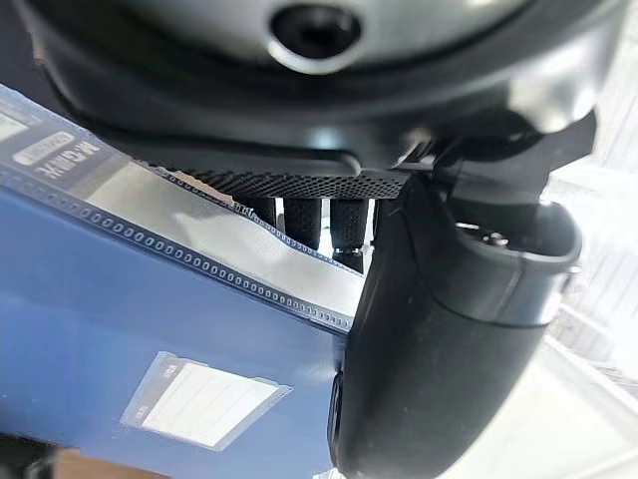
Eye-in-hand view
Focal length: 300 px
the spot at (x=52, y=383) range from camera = 111 mm.
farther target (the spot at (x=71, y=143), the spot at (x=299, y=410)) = The spot at (x=299, y=410).
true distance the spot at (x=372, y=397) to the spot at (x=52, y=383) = 119 mm.
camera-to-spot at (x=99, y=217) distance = 78 mm.
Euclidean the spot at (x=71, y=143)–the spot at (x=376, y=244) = 95 mm.
